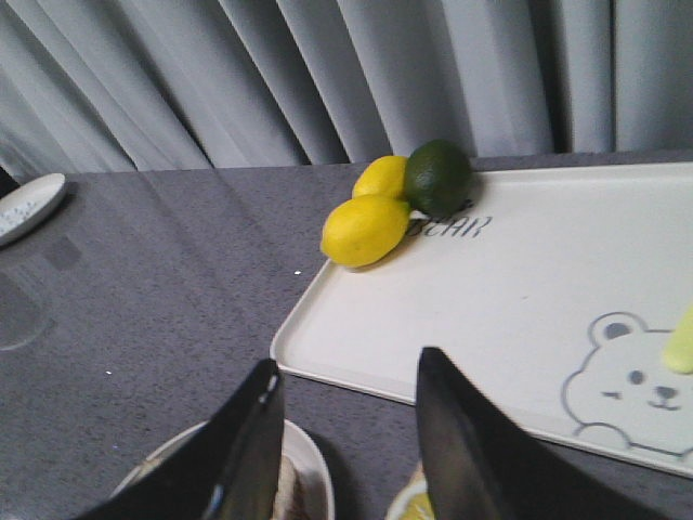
what is distance between the surface at (554, 193) and the surface at (226, 141)
In centimeters, please. Return JSON.

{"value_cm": 49.0}

Range to the surface at (577, 352)? In centimeters, please. Return JSON.

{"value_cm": 36.2}

Looking at this photo, what's the depth of the surface at (206, 397)? In centimeters, please. Return JSON.

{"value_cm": 45.8}

